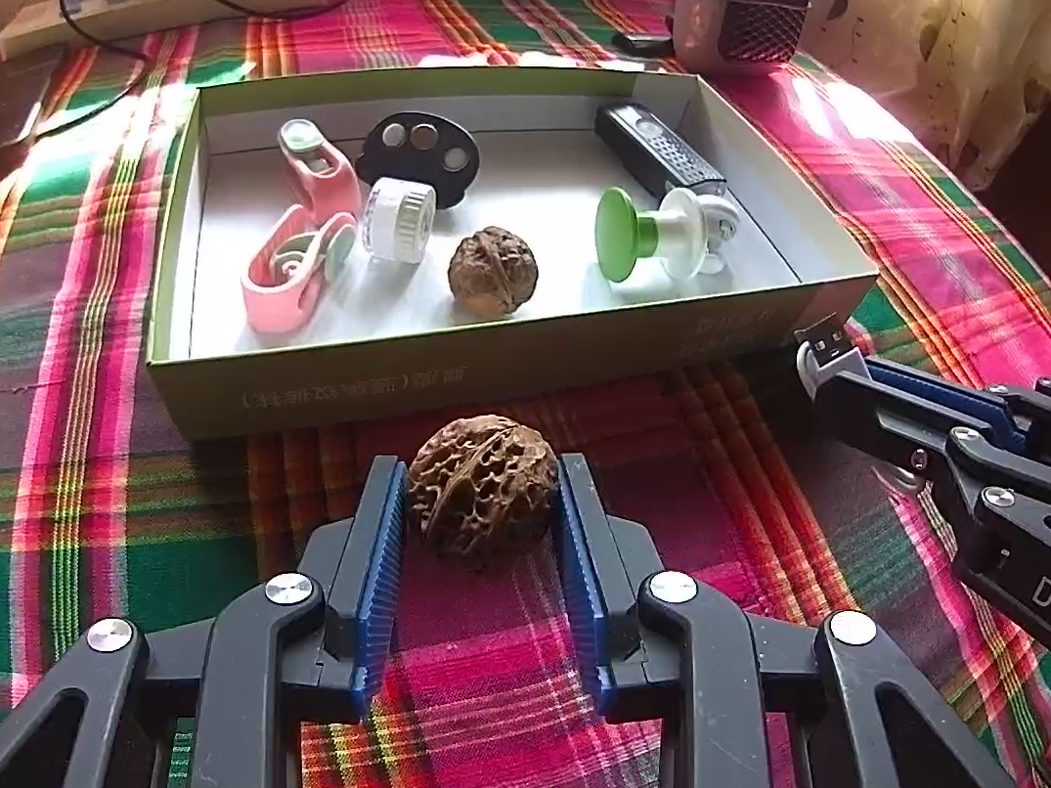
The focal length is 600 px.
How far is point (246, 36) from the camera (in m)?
0.339
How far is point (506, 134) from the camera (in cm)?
27.4
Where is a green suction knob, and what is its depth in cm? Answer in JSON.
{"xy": [625, 235], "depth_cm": 19.9}
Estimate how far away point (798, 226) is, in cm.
22.9
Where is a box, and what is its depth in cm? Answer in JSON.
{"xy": [386, 345], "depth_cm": 14.4}
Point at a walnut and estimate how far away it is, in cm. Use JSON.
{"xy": [484, 482], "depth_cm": 10.7}
